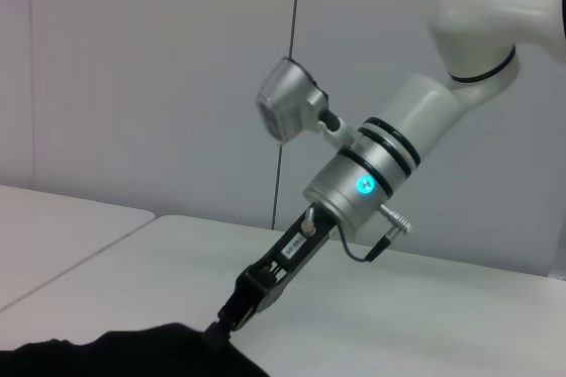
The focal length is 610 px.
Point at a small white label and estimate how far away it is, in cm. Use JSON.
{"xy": [291, 249], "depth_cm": 48.3}
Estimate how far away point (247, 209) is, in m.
0.901
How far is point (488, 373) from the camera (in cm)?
54.9
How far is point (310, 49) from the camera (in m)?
0.821
